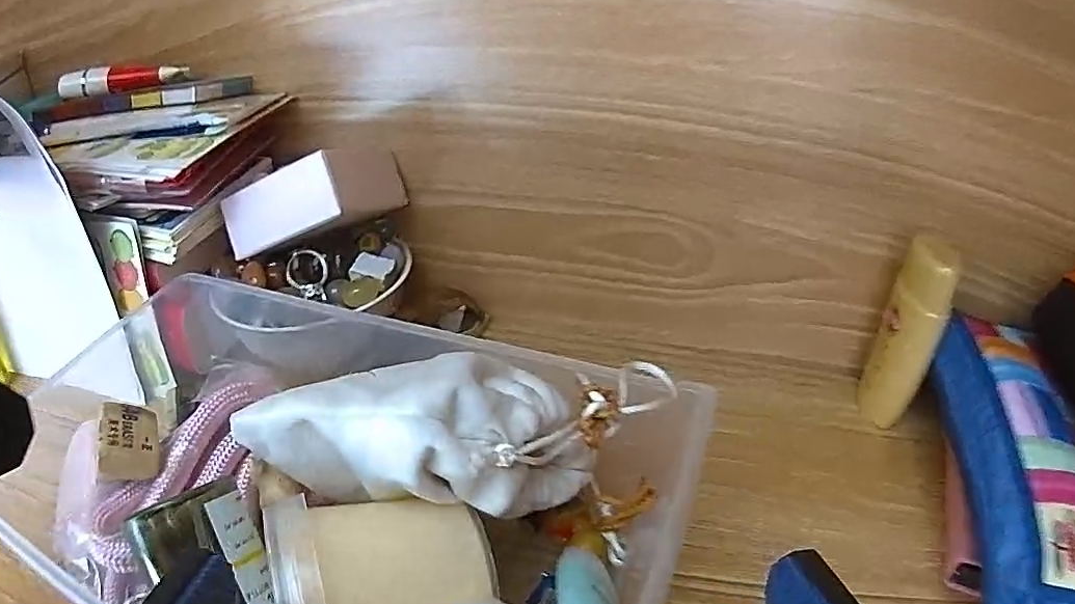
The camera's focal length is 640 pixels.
**Would the yellow bottle seen at (920,305) be cut away before the middle if you cropped the photo bit by bit from its right side?**
Yes.

**If you scanned the image starting at its left edge, which would you reach last, the white drawstring pouch or the yellow bottle seen at (920,305)?**
The yellow bottle.

